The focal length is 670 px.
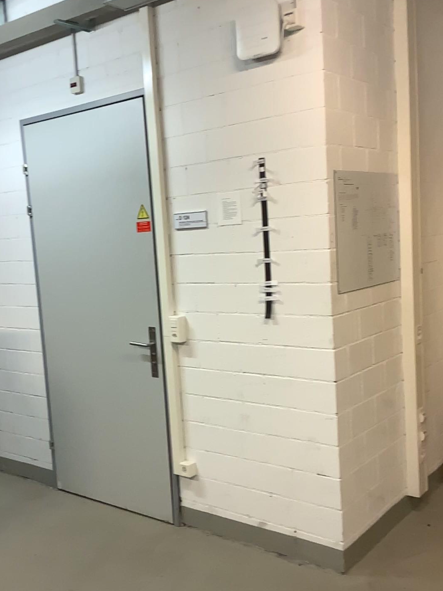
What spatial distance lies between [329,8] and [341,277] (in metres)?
1.16

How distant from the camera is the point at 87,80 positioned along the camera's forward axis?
372 centimetres

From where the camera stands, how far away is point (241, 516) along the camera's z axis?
3391mm

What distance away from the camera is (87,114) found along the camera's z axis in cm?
374

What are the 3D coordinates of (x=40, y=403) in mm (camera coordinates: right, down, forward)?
(-1183, 705, 4327)

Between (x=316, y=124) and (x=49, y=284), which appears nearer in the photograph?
(x=316, y=124)

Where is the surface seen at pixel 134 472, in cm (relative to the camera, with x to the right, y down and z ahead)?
(-50, 102, 382)

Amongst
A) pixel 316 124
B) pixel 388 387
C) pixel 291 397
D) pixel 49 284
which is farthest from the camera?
pixel 49 284

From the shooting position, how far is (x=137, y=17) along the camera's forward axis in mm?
3441

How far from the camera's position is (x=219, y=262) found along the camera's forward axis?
3286mm

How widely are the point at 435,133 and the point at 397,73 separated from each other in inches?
23.4

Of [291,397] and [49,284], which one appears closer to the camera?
[291,397]

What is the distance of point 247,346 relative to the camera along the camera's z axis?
324 cm

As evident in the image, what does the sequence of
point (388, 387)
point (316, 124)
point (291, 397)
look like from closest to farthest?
point (316, 124), point (291, 397), point (388, 387)

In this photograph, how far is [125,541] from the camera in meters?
3.47

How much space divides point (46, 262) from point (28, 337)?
55 centimetres

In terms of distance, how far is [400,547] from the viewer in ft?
10.6

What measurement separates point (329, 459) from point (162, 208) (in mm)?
1500

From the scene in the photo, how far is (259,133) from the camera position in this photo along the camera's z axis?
305cm

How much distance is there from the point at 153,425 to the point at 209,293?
0.86 meters

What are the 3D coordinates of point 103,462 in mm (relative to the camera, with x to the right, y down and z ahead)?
(-712, 1008, 3985)

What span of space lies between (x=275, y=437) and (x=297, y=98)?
1.56m

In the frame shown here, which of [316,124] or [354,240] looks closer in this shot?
[316,124]
